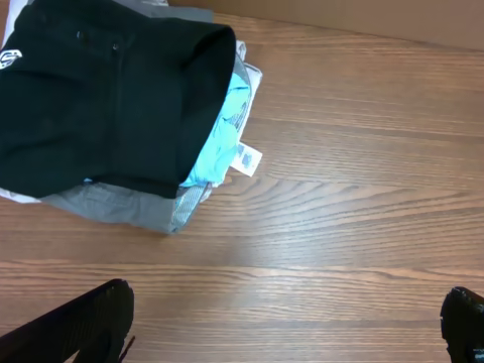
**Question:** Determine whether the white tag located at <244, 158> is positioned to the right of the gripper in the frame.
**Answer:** Nope

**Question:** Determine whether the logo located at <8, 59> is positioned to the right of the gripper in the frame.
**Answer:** Nope

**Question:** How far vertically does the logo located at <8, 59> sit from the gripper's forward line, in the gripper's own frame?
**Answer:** 0.041 metres up

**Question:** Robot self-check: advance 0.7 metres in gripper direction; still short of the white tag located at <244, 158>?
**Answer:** Nope

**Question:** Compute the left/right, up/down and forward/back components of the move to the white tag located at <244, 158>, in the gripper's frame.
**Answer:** 0.064 metres left / 0.102 metres down / 0.359 metres forward

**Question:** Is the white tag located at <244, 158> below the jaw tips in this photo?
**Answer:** Nope

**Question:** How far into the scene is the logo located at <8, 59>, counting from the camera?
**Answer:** Roughly 0.303 metres

